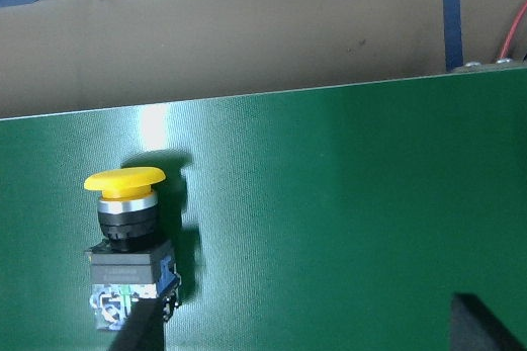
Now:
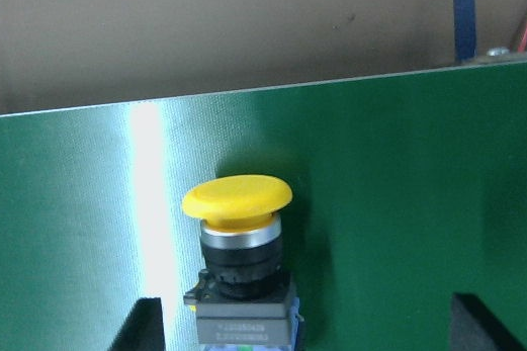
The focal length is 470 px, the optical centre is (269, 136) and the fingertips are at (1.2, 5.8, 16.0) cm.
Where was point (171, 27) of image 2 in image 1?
[218, 49]
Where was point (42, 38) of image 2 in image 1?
[112, 56]
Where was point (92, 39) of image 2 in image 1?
[153, 58]
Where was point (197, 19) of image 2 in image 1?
[239, 42]
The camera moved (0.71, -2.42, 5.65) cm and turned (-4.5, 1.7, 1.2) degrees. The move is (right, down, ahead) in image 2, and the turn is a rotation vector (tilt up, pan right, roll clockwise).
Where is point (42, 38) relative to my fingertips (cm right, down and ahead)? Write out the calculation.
In image 1: (112, 56)
Lens distortion: small
Without the rotation = (112, 56) rotated by (4.5, -1.7, -1.2) degrees = (91, 20)
Shift in x = 91 − 42 = 49 px
Pixels from centre = 91 − 269 = -178 px
Depth = (focal length × move right − pixels from centre × move ahead) ÷ shift = (470 × 0.71 − (-178) × 5.65) ÷ 49 = (333.7 − (-1005.7)) ÷ 49 = 1339.4 ÷ 49 = 27.3 cm
Right of the camera = (x − centre x) × depth ÷ focal length = (42 − 269) × 27.3 ÷ 470 = -13.2 cm
Down from the camera = (y − centre y) × depth ÷ focal length = (38 − 136) × 27.3 ÷ 470 = -5.7 cm
From the fingertips = (right, down, depth) − fingertips = (-13.2, -5.7, 27.3) − (1.2, 5.8, 16.0) = (-14.4, -11.5, 11.3) cm
If I closed now, would that point be between the fingertips? no
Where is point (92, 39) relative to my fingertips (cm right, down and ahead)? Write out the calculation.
In image 1: (153, 58)
Lens distortion: small
Without the rotation = (153, 58) rotated by (4.5, -1.7, -1.2) degrees = (134, 21)
Shift in x = 134 − 92 = 42 px
Pixels from centre = 134 − 269 = -135 px
Depth = (focal length × move right − pixels from centre × move ahead) ÷ shift = (470 × 0.71 − (-135) × 5.65) ÷ 42 = (333.7 − (-762.75)) ÷ 42 = 1096.45 ÷ 42 = 26.1 cm
Right of the camera = (x − centre x) × depth ÷ focal length = (92 − 269) × 26.1 ÷ 470 = -9.8 cm
Down from the camera = (y − centre y) × depth ÷ focal length = (39 − 136) × 26.1 ÷ 470 = -5.4 cm
From the fingertips = (right, down, depth) − fingertips = (-9.8, -5.4, 26.1) − (1.2, 5.8, 16.0) = (-11.0, -11.2, 10.1) cm
If I closed now, would that point be between the fingertips? no
